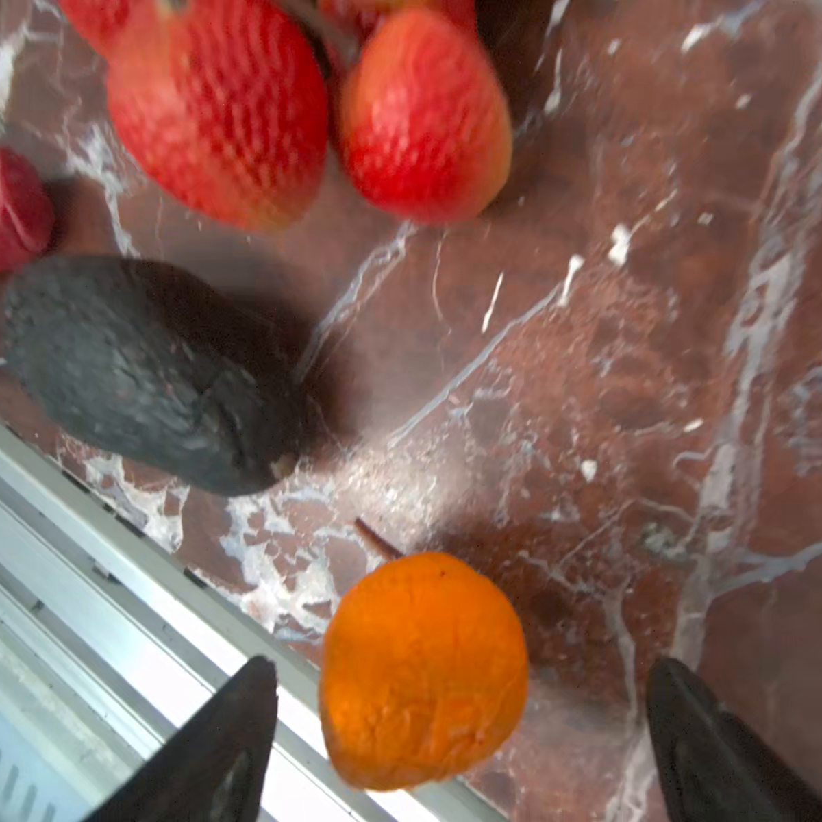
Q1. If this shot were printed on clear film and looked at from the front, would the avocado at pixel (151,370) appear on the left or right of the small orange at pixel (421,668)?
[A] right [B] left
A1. B

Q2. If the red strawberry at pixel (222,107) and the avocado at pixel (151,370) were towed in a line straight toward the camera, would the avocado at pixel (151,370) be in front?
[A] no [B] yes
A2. A

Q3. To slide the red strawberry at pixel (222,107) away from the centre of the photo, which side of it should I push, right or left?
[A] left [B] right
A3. B

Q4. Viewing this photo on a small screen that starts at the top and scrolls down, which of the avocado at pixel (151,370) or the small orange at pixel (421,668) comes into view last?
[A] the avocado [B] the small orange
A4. B

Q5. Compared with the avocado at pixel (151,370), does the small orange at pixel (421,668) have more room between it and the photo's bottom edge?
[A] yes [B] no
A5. B

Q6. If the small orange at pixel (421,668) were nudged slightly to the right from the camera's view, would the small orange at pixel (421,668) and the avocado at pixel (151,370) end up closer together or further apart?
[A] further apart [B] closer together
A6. A

